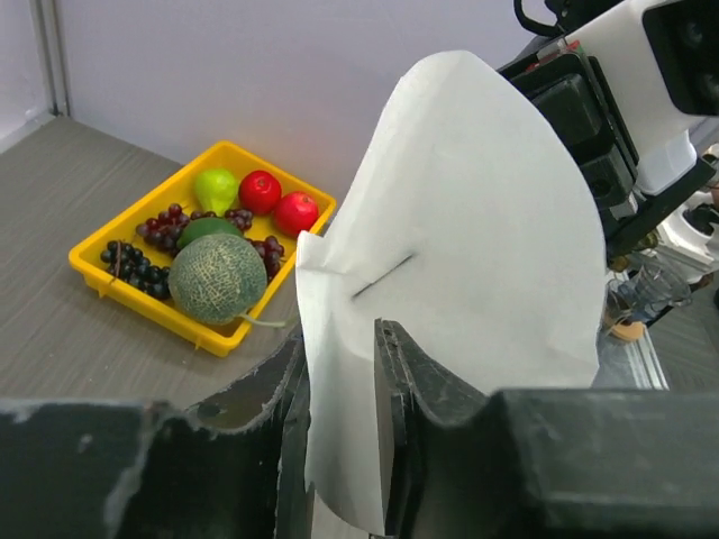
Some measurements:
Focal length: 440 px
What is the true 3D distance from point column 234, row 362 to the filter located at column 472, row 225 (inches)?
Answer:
20.0 inches
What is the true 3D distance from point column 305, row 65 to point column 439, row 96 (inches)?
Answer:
24.4 inches
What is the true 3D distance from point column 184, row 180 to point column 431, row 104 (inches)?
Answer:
25.9 inches
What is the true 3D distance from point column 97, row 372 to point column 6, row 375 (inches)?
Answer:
3.6 inches
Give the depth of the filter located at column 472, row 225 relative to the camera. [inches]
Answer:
6.9 inches
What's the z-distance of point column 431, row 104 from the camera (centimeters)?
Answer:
16.2 centimeters
